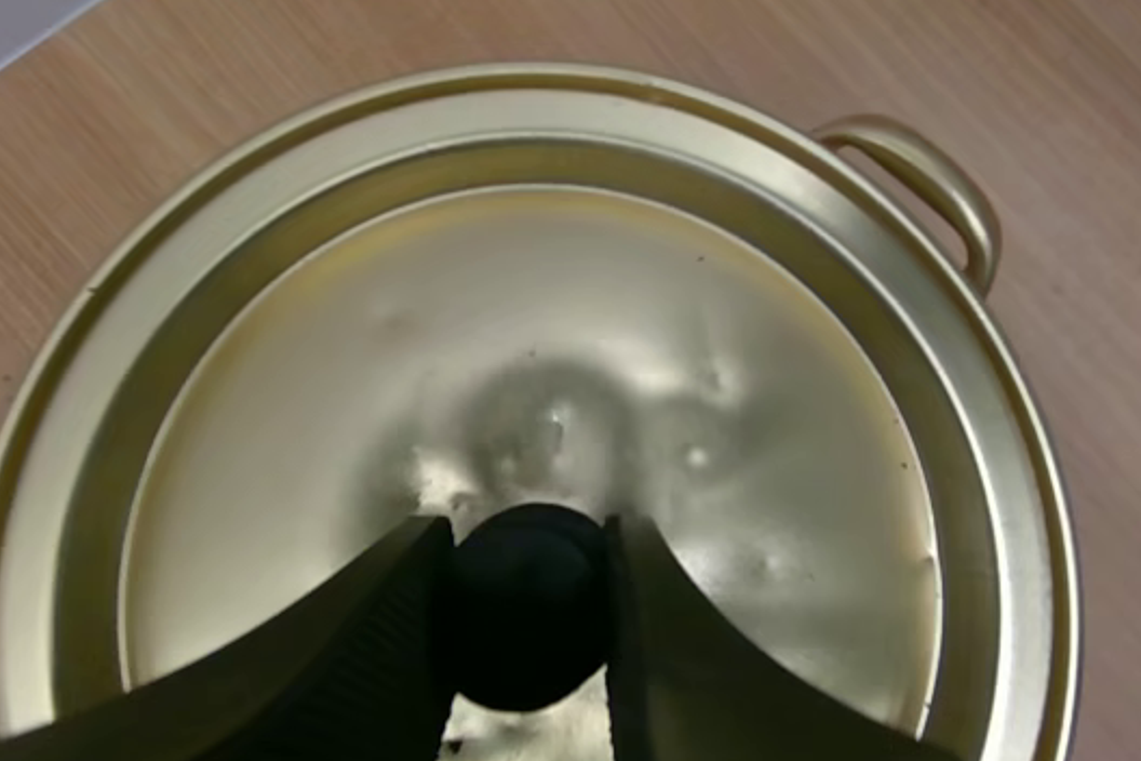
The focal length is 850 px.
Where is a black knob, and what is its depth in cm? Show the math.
Pixel: (532, 604)
Edges: (517, 507), (533, 710)
Size in the image = √((533 − 517)² + (710 − 507)²) = 204 px
Physical size ≈ 2.7 cm
Distance from the camera = focal length × physical size / size in the image = 850 × 2.7 / 204 = 11.2 cm
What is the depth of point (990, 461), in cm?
13.6
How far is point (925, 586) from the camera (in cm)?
14.1
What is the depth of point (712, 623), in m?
0.085
